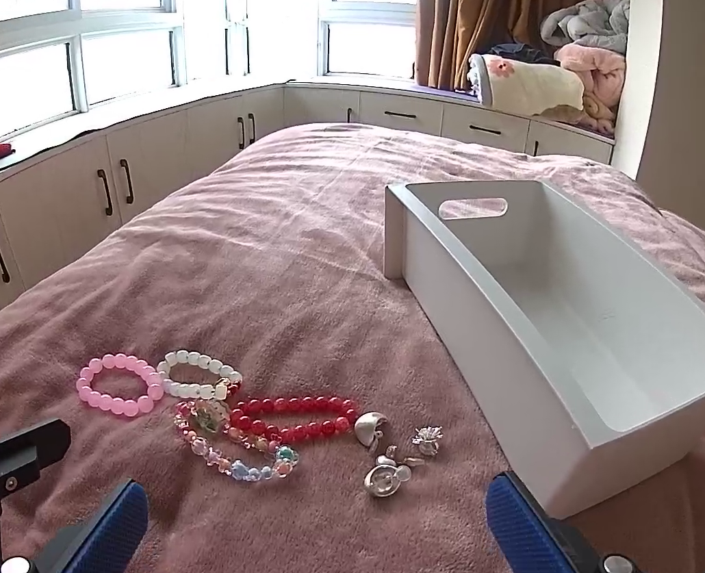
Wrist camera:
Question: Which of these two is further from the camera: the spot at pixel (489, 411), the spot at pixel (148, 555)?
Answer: the spot at pixel (489, 411)

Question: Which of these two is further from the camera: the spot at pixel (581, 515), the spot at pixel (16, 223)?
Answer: the spot at pixel (16, 223)

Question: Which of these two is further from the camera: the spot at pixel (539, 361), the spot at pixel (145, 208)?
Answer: the spot at pixel (145, 208)

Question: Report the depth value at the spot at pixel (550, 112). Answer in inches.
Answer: 58.5 in

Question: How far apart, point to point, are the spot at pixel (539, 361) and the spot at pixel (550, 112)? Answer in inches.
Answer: 65.8 in

